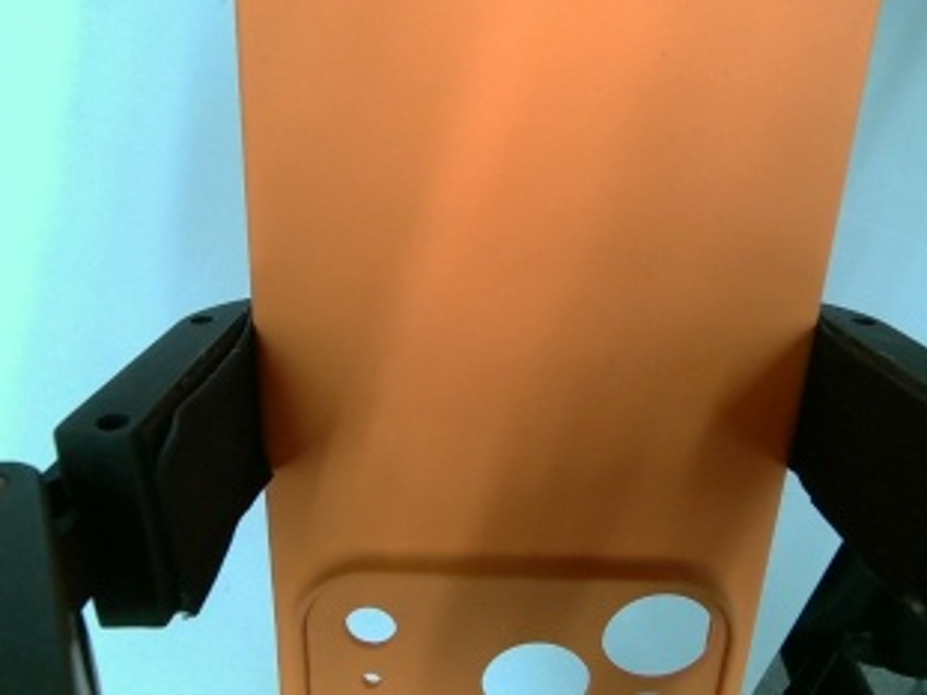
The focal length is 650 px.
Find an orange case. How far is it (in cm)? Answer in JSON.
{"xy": [546, 150], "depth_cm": 7.3}
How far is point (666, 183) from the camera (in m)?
0.07
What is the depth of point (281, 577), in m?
0.09
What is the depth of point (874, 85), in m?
0.20
